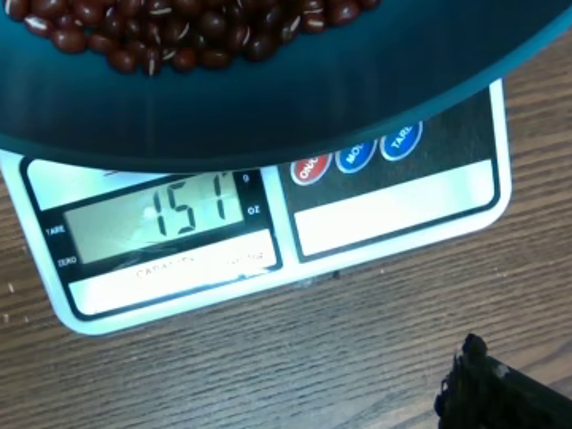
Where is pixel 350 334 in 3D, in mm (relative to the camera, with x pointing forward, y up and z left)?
(193, -43, -22)

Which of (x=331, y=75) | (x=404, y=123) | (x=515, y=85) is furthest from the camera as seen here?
(x=515, y=85)

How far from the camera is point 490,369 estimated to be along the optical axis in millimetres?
94

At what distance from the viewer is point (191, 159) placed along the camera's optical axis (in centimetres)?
7.2

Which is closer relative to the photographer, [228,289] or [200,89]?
[200,89]

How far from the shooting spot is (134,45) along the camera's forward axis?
117 mm

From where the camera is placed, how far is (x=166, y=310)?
6.44 inches

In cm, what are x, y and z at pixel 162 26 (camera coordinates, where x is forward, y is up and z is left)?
(11.7, 4.4, 2.9)

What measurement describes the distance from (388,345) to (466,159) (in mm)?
73

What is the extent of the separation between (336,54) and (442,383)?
0.138m

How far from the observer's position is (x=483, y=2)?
0.097m

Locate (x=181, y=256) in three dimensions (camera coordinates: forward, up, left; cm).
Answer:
(16.0, -1.3, 3.3)

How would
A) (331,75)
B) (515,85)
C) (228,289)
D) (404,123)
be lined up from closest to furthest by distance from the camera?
(404,123) < (331,75) < (228,289) < (515,85)

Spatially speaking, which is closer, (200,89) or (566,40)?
(200,89)

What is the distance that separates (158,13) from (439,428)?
0.160 metres

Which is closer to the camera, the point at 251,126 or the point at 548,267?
the point at 251,126

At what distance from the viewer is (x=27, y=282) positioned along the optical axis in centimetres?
16.7

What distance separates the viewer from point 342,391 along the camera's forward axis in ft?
0.644

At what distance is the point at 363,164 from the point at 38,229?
10.1 centimetres

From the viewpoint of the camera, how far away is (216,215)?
159 mm

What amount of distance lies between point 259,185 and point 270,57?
0.046 metres

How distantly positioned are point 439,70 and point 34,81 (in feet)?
0.244

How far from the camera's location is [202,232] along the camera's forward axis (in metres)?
0.160
